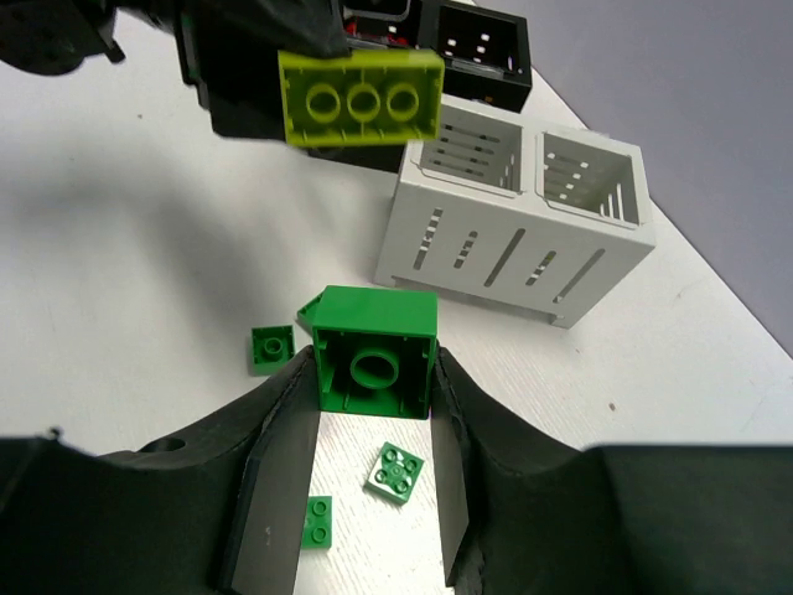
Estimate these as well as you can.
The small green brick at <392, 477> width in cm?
3.2 centimeters.
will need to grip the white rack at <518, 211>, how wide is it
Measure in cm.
18.8 centimeters.
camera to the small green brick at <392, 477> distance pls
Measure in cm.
33.9 centimeters.
